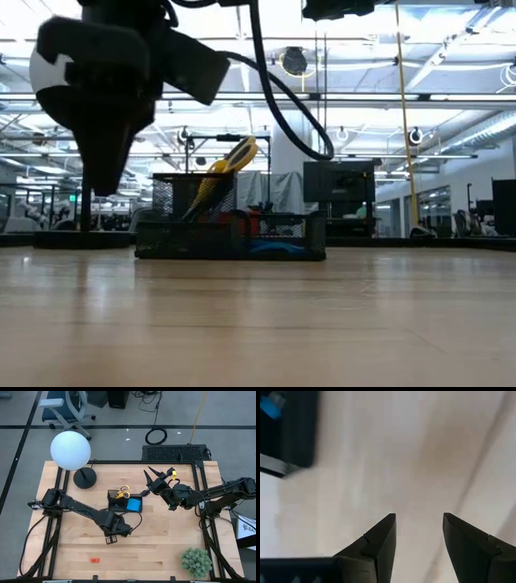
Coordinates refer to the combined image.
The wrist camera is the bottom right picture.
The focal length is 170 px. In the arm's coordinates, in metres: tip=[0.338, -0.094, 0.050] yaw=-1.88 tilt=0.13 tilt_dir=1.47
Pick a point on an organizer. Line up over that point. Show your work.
Organizer: at (275, 431)
Going straight down, the gripper lands at: (420, 486)
Offset right in the picture: about -0.138 m
Offset up in the picture: about 0.049 m
Picture right, in the arm's axes = (cos(yaw), sin(yaw)) = (cos(-1.88), sin(-1.88)) = (-0.304, -0.953)
Picture up, in the arm's axes = (-sin(yaw), cos(yaw)) = (0.953, -0.304)
Move = offset right * picture right + offset up * picture up = -0.138 * (-0.304, -0.953) + 0.049 * (0.953, -0.304) = (0.089, 0.117) m
New position = tip + move = (0.338, -0.094) + (0.089, 0.117) = (0.427, 0.023) m
Distance to move = sqrt(0.089^2 + 0.117^2) = 0.147 m
Lined up to begin with (within 0.02 m)? 0.147 >= 0.02, so no
